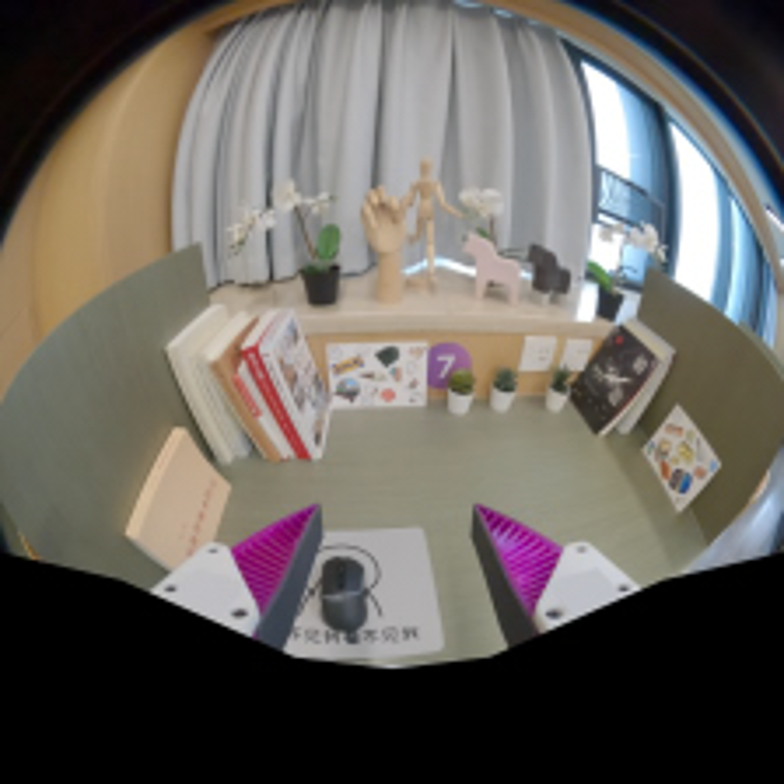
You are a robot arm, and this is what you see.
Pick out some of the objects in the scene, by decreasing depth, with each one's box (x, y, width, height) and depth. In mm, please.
1. small potted plant: [546, 364, 24, 49], 662 mm
2. sticker sheet: [326, 343, 101, 67], 644 mm
3. purple round sign: [427, 343, 45, 45], 642 mm
4. small potted plant: [490, 368, 28, 45], 641 mm
5. small potted plant: [448, 368, 28, 48], 631 mm
6. pink horse figurine: [462, 234, 60, 70], 613 mm
7. white orchid plant: [458, 186, 46, 59], 586 mm
8. white orchid plant: [228, 178, 112, 95], 583 mm
9. wooden mannequin figure: [402, 158, 60, 126], 580 mm
10. book: [616, 318, 60, 116], 560 mm
11. book: [570, 326, 88, 108], 559 mm
12. wooden hand model: [360, 186, 50, 118], 525 mm
13. book: [164, 304, 88, 162], 503 mm
14. book: [242, 308, 90, 150], 452 mm
15. book: [200, 312, 84, 150], 418 mm
16. book: [126, 427, 105, 143], 345 mm
17. white mouse pad: [284, 528, 160, 134], 313 mm
18. black computer mouse: [322, 556, 46, 78], 301 mm

